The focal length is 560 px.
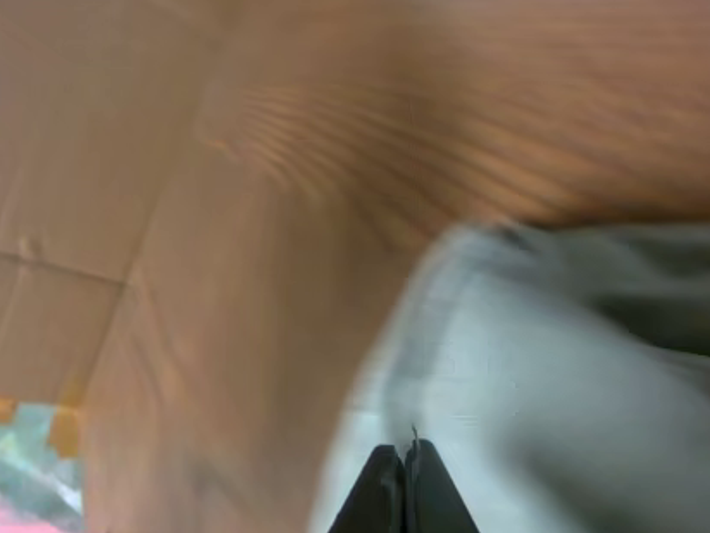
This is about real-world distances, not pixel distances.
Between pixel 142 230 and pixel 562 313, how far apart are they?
2.524 feet

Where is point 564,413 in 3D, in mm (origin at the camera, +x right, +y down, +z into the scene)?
(69, 48, 177)

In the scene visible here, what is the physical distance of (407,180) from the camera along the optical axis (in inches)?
11.83

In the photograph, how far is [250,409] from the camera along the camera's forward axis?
378mm

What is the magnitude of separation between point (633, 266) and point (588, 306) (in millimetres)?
19

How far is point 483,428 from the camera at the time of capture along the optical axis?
0.204 metres

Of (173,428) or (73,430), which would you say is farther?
(73,430)

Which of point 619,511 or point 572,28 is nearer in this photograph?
point 619,511

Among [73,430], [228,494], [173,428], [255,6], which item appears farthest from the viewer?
[73,430]

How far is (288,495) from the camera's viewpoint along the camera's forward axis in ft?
1.004

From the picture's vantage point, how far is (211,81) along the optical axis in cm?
80.1

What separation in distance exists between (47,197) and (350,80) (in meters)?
0.572

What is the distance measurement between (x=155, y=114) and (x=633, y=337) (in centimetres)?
77.5

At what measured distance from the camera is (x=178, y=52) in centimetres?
79.5

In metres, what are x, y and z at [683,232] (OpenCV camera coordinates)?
(0.100, -0.011, 0.162)

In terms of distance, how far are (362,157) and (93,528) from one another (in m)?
0.521

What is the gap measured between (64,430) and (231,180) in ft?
1.893

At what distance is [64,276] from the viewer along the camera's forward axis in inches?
32.78

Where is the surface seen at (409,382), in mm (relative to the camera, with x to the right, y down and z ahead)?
(25, 52, 248)

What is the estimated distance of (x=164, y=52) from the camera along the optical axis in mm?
790

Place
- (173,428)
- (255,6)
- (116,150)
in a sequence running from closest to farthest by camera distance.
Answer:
(173,428)
(255,6)
(116,150)

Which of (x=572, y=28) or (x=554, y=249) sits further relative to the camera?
(x=572, y=28)

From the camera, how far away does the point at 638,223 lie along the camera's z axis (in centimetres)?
17.7
